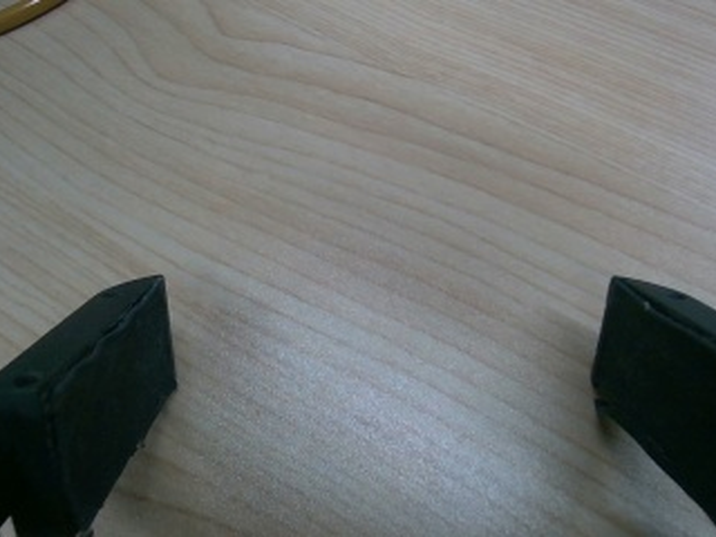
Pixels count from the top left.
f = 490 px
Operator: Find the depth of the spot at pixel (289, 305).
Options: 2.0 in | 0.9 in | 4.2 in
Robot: 4.2 in
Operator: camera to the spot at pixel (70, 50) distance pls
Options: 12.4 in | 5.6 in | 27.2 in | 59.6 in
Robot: 5.6 in
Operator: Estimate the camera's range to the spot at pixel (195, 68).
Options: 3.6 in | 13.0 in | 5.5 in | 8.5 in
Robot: 5.5 in
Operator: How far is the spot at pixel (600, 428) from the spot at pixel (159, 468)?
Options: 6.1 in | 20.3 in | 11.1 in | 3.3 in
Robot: 3.3 in
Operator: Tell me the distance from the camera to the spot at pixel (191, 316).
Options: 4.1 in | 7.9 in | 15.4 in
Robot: 4.1 in
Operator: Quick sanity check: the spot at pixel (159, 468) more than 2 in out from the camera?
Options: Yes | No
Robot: Yes
